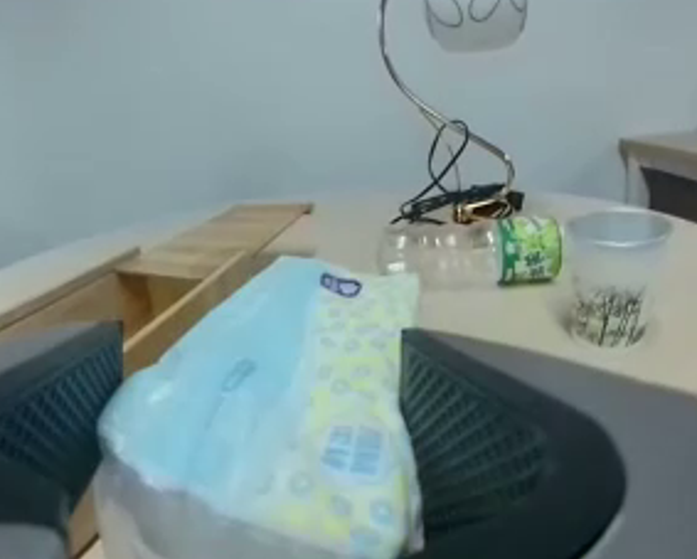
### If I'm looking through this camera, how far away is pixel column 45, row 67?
About 105.2 cm.

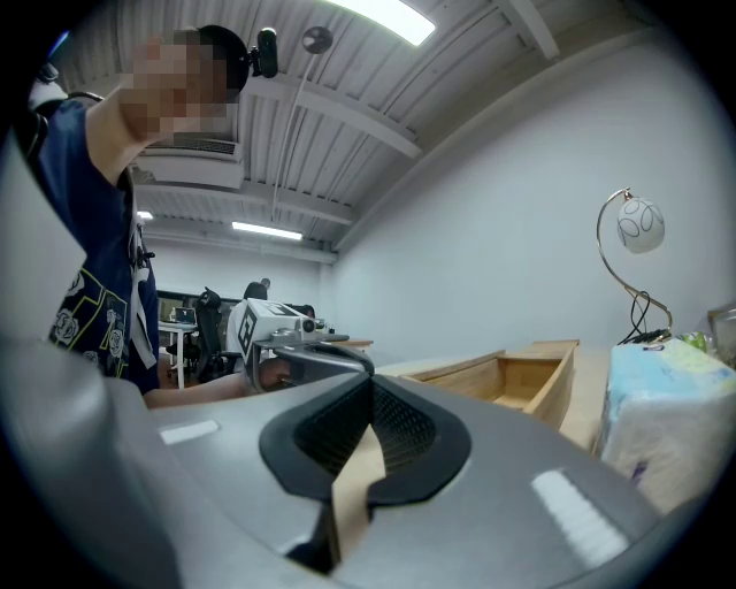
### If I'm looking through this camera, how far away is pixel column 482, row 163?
About 111.7 cm.

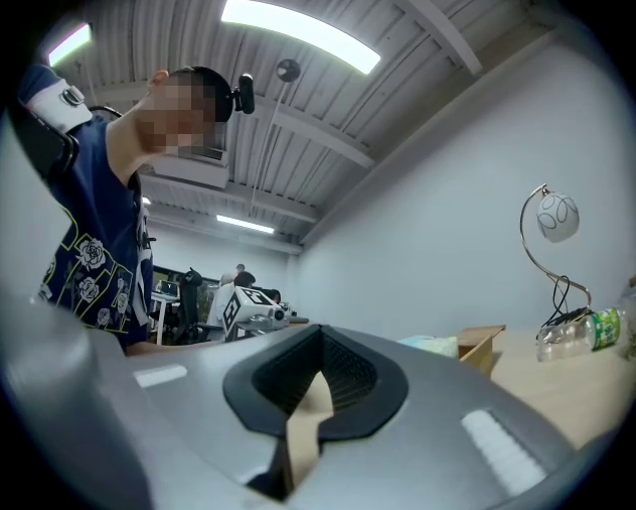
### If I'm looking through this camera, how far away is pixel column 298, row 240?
About 444.7 cm.

